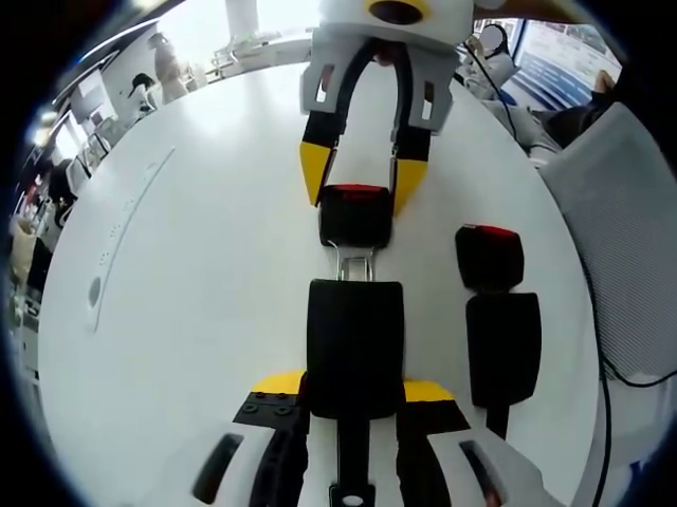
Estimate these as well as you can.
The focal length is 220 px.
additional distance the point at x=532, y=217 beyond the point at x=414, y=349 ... 5.1 cm
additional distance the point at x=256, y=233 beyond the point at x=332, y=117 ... 4.6 cm
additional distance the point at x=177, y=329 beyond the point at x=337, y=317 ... 2.6 cm
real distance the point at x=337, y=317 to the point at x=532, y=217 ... 24.0 cm
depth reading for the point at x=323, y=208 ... 15.0 cm
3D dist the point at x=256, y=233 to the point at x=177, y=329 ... 10.2 cm
